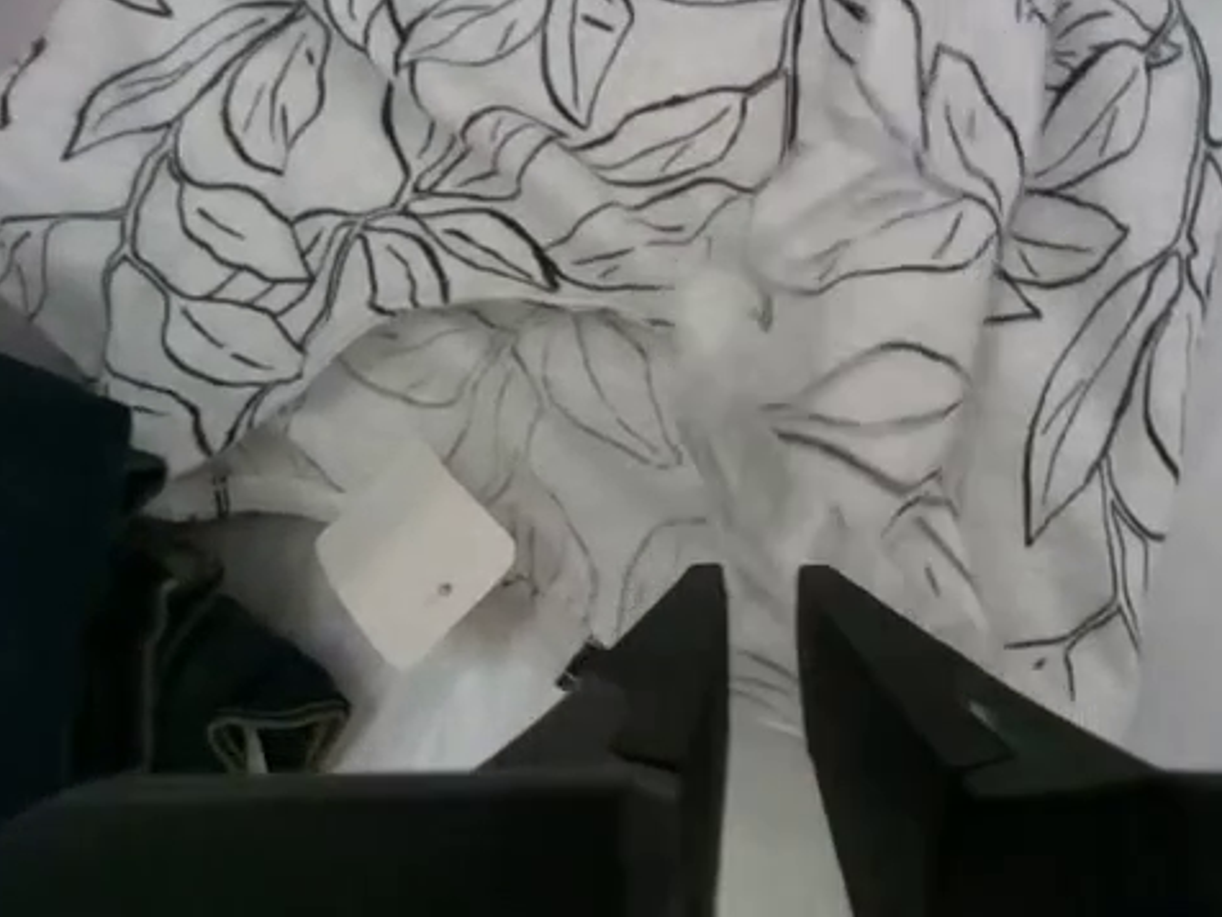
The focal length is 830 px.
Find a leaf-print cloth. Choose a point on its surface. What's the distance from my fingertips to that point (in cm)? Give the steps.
Where the fingertips would meet: at (759, 608), depth: about 11.0 cm
Leaf-print cloth: at (358, 211), depth: about 21.0 cm
Forward = object depth - fingertip depth = 21.0 - 11.0 = 10.0 cm
Right of the fingertips: about -9.3 cm
Down from the fingertips: about -8.3 cm
Total distance = sqrt(forward^2 + right^2 + down^2) = sqrt(10.0^2 + (-9.3)^2 + (-8.3)^2) = 16.0 cm
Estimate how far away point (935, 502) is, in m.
0.185
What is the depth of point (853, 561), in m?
0.186
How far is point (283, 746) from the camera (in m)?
0.190
